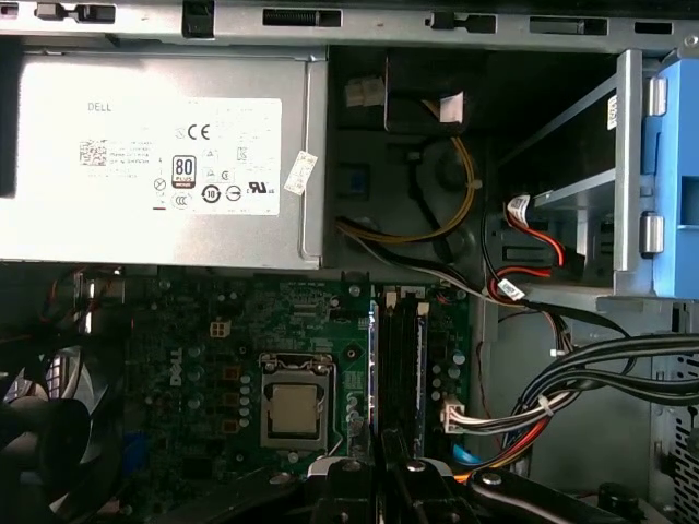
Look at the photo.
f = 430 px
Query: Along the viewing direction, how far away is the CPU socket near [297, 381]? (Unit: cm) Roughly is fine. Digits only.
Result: 29
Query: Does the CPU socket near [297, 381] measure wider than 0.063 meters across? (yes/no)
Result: no
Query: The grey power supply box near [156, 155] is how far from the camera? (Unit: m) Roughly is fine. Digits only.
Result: 0.16
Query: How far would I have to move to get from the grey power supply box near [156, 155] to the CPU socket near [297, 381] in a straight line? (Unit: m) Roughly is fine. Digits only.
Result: 0.18
